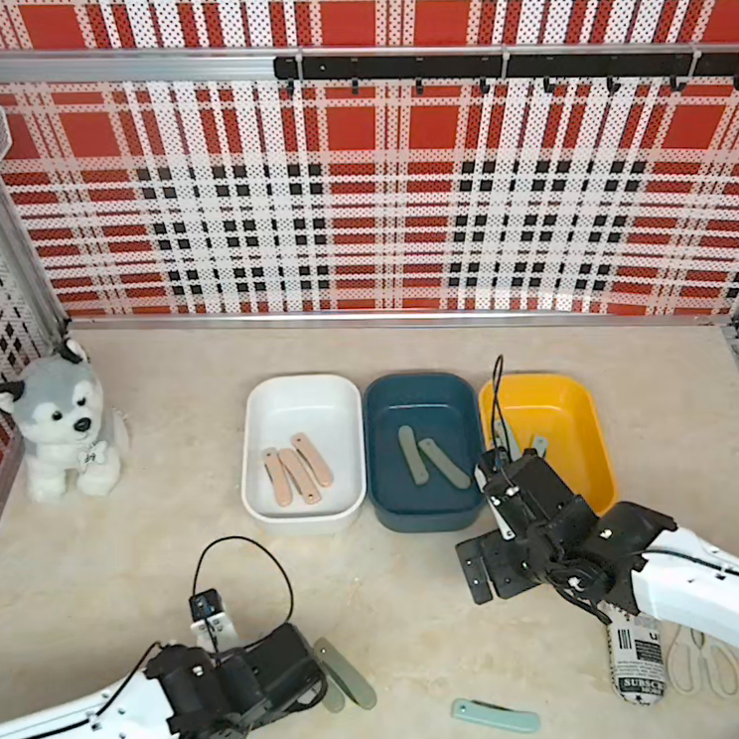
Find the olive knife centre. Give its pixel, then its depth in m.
(407, 437), 1.076 m
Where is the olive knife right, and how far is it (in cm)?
(459, 478), 103.2 cm
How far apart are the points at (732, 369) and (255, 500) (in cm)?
79.3
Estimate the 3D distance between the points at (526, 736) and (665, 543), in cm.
37.3
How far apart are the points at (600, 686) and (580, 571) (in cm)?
34.2
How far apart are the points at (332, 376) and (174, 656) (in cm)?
54.2
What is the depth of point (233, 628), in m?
0.78
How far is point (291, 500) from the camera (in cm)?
101.3
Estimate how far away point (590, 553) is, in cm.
59.0
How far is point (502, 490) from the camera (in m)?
0.66
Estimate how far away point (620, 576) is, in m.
0.58
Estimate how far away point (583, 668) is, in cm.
86.9
